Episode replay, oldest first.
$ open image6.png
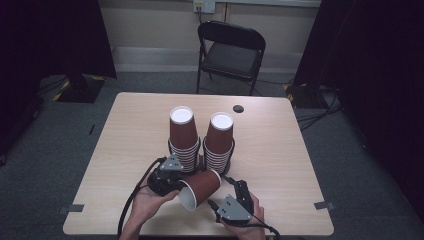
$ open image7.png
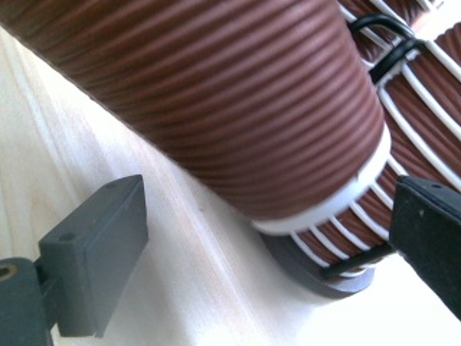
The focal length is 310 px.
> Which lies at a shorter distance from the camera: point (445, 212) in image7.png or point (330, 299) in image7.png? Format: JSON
{"answer": "point (445, 212) in image7.png"}
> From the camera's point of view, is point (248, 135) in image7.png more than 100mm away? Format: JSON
{"answer": false}
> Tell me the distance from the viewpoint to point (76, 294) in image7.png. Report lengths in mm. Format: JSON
{"answer_mm": 66}
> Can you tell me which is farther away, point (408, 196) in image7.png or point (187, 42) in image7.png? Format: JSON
{"answer": "point (408, 196) in image7.png"}
